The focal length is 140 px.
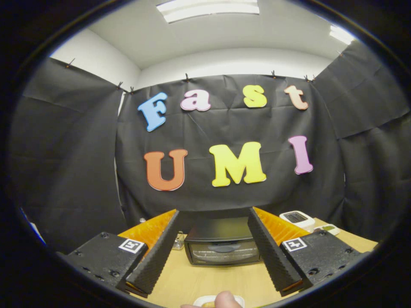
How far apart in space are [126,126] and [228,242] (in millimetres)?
1097

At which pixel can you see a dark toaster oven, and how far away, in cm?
(222, 244), 36.4 cm

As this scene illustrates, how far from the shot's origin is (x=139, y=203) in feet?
2.69

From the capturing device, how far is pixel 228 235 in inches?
16.00

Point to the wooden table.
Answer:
[210,280]

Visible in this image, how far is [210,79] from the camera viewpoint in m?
1.04

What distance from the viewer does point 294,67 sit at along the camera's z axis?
1.10 m

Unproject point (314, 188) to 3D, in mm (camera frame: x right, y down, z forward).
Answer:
(766, 284, 718)

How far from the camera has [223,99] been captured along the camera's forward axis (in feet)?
3.23

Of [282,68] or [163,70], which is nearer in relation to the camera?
[282,68]

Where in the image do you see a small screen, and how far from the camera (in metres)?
[297,219], 0.461 metres

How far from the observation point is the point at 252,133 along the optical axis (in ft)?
2.96

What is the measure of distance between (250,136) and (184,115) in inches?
19.84

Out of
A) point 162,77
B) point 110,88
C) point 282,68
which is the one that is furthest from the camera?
point 162,77

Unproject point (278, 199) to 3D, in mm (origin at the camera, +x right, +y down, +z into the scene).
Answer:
(463, 334, 740)

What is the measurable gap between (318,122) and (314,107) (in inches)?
6.63

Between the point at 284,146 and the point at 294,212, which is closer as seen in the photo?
the point at 294,212

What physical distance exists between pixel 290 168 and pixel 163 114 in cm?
102.1

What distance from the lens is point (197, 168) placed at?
0.86 metres

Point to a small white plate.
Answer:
(201,299)

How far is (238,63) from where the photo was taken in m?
1.35
